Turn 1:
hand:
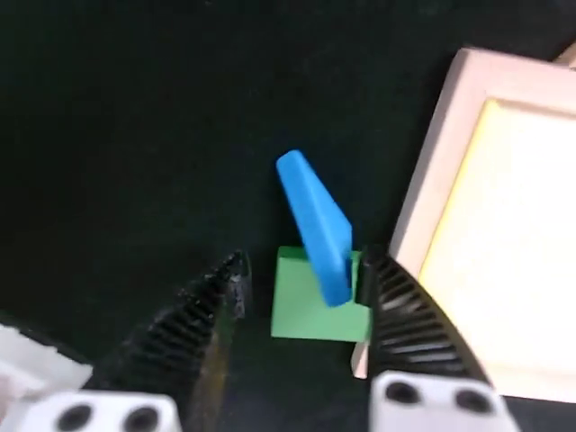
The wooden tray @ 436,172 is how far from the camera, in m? 0.125
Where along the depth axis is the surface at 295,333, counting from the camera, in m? 0.146
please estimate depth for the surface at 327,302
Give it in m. 0.125
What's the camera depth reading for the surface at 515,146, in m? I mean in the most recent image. 0.124
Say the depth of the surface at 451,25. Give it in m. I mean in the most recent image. 0.112
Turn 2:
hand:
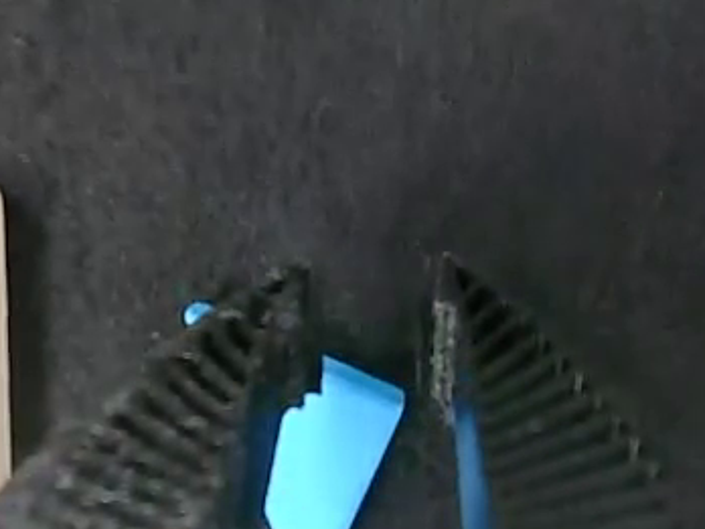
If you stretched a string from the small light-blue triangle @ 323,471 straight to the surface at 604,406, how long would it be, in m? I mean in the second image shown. 0.050
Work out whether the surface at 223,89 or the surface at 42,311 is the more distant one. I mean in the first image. surface at 42,311
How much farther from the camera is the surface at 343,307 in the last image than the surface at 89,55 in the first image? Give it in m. 0.028
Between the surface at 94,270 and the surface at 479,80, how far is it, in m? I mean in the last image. 0.065
